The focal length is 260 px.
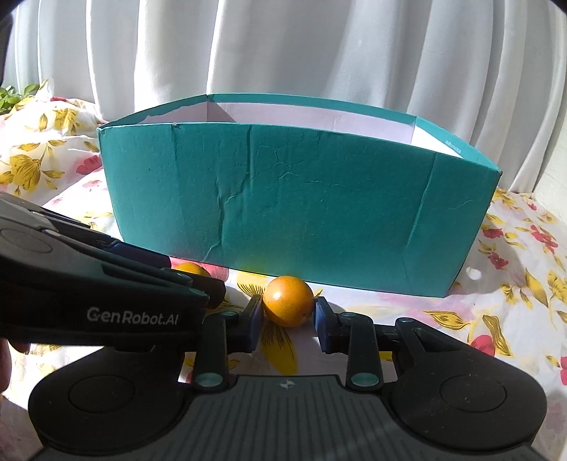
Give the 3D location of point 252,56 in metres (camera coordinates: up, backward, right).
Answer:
(0.297, -0.354, -0.056)

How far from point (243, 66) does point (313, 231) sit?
354 millimetres

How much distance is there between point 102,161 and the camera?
16.2cm

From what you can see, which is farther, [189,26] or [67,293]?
[189,26]

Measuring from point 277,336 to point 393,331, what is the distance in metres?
0.082

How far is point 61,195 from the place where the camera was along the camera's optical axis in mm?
291

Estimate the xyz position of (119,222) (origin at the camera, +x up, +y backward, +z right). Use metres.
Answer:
(0.014, -0.193, -0.143)

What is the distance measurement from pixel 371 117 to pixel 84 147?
493 millimetres

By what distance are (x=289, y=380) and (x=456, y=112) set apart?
1.658 ft

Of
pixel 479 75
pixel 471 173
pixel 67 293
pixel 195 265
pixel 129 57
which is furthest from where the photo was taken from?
pixel 129 57

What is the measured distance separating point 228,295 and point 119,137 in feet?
0.447

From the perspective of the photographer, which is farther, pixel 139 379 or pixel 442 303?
pixel 442 303

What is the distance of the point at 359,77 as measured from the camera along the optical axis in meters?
0.370

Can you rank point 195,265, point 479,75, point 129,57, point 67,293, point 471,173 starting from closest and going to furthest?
point 67,293
point 471,173
point 195,265
point 479,75
point 129,57

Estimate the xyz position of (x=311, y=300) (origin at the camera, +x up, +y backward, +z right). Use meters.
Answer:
(-0.032, -0.136, 0.013)

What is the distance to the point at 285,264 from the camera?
7.29 inches

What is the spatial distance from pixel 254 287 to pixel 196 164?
0.092 m

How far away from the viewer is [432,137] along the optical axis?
246mm

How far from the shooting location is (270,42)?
0.340 m

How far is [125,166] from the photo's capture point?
0.159 metres

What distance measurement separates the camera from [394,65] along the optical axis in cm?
34.0

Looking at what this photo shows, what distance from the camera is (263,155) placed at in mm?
140

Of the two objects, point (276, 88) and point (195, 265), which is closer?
point (195, 265)
